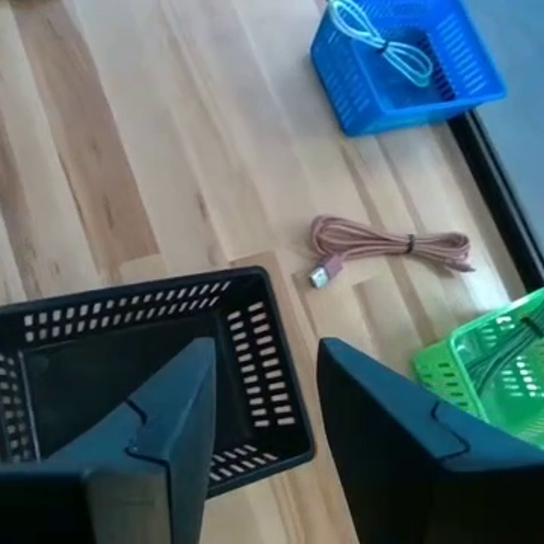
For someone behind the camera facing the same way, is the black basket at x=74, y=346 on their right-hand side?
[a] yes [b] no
[b] no
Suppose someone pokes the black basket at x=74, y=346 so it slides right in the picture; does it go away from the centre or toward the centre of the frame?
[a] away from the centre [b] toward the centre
[b] toward the centre
